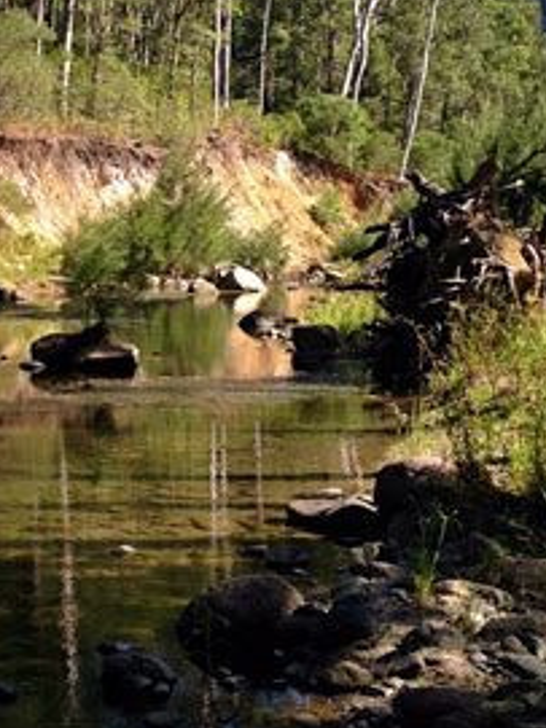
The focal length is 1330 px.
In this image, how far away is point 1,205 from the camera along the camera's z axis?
28.8 metres

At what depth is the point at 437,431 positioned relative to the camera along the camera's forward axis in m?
10.7

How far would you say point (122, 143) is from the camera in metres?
35.0

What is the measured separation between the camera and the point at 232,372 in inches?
615

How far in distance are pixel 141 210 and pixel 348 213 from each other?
20.1 m

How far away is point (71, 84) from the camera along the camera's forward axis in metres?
35.4

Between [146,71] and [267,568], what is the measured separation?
1634 inches

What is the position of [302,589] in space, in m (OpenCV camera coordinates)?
(0.14, 1.13, 6.85)

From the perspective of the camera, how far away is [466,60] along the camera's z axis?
64.0 metres

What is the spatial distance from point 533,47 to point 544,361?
7098 centimetres

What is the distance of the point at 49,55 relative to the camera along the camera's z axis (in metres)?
35.5

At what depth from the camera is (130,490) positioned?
9.13 m

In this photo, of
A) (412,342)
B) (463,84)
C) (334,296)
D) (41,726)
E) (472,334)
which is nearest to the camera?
(41,726)

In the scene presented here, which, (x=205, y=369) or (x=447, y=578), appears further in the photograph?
(x=205, y=369)

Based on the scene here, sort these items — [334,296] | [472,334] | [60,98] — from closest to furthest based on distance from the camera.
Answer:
[472,334], [334,296], [60,98]

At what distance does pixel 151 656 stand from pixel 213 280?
26.0 metres

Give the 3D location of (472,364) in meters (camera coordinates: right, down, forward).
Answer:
(1.37, -0.01, 9.40)

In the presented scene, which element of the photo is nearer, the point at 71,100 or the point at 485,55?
the point at 71,100

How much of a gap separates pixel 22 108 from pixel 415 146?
25247 mm

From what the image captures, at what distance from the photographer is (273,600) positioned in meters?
6.01

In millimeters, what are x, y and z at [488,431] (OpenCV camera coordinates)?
(1294, 397, 8256)

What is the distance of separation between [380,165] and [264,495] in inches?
1689

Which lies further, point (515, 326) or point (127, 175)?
point (127, 175)
